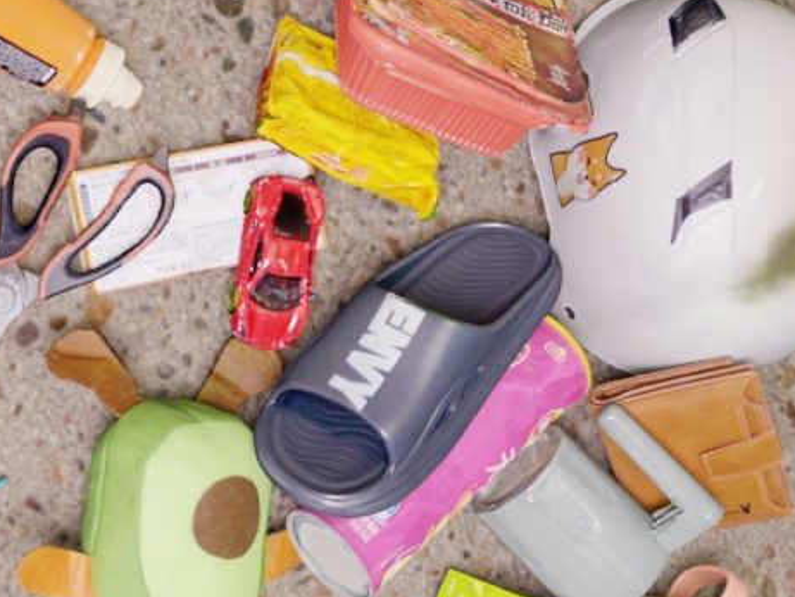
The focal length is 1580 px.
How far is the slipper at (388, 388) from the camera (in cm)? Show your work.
Opposite edges: (528, 230), (290, 499)
Actual span across the view ~ 21.3 cm
Span in the image = sqrt((528 - 290)**2 + (499 - 230)**2) = 359 px
Distance from the camera = focal length * actual span / span in the image = 1580 * 21.3 / 359 = 93.7 cm
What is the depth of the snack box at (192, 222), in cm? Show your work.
Opposite edges: (73, 217), (312, 169)
Actual span across the view ~ 15.0 cm
Span in the image = sqrt((312 - 73)**2 + (217 - 169)**2) = 244 px
Distance from the camera = focal length * actual span / span in the image = 1580 * 15.0 / 244 = 97.1 cm
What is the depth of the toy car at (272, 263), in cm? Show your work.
Opposite edges: (291, 177), (265, 351)
Actual span across the view ~ 10.6 cm
Span in the image = sqrt((291 - 265)**2 + (351 - 177)**2) = 176 px
Distance from the camera = focal length * actual span / span in the image = 1580 * 10.6 / 176 = 95.2 cm
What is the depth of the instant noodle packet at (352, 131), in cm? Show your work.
Opposite edges: (261, 85), (439, 186)
Actual span across the view ~ 12.7 cm
Span in the image = sqrt((439 - 261)**2 + (186 - 85)**2) = 205 px
Distance from the camera = focal length * actual span / span in the image = 1580 * 12.7 / 205 = 97.9 cm
